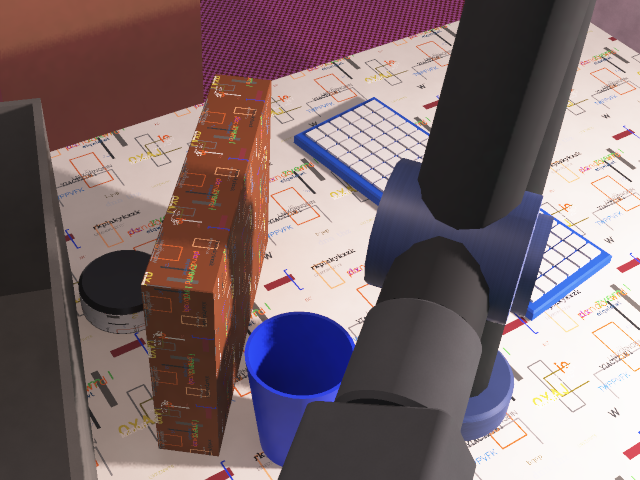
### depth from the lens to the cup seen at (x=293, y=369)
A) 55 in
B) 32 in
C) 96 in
B)

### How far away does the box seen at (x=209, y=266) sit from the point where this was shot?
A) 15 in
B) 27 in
B)

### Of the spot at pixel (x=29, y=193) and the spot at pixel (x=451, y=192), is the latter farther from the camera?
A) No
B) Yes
A)

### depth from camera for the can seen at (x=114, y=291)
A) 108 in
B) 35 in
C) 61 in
B)

